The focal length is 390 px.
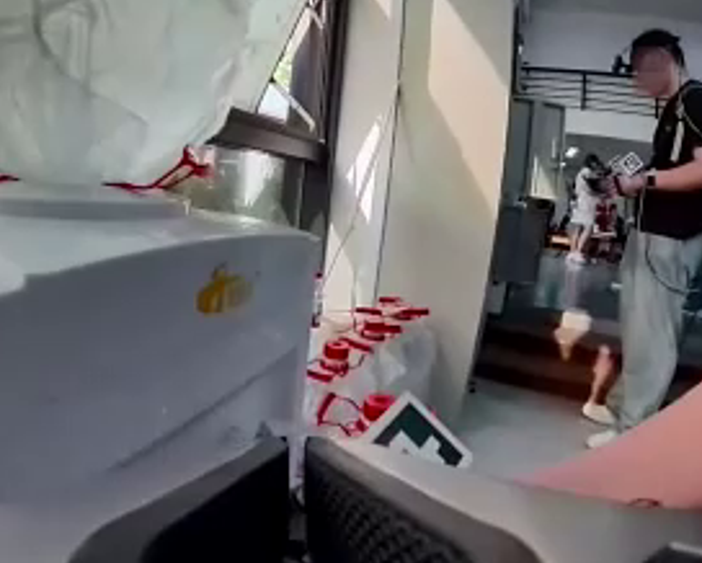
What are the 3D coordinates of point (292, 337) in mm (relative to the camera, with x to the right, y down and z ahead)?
(-50, 49, 336)

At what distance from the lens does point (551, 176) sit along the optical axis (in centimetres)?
162.0

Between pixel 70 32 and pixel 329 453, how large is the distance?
220 millimetres

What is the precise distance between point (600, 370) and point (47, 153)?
249.0 centimetres

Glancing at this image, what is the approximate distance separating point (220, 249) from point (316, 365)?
0.768m

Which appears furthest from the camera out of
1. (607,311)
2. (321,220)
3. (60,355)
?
(607,311)

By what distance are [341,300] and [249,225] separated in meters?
1.380

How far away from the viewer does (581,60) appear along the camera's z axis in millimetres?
5172

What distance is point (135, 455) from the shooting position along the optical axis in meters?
0.178

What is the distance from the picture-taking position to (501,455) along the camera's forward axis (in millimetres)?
1436

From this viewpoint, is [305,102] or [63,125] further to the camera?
[305,102]

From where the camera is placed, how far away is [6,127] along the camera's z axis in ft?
0.518

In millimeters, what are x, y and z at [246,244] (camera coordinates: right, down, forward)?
(-66, -23, 241)

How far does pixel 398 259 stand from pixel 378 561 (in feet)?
4.864

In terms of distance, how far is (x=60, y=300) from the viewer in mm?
125

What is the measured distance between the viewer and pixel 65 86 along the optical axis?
152mm

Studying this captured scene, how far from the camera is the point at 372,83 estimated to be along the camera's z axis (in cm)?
144.3

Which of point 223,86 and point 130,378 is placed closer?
point 130,378

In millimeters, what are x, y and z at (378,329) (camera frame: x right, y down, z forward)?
(81, 141, 1161)

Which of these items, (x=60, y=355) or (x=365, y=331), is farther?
(x=365, y=331)

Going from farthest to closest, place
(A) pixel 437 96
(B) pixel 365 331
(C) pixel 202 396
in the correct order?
(A) pixel 437 96, (B) pixel 365 331, (C) pixel 202 396

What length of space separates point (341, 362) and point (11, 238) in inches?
33.53

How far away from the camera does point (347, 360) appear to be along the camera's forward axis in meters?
0.965
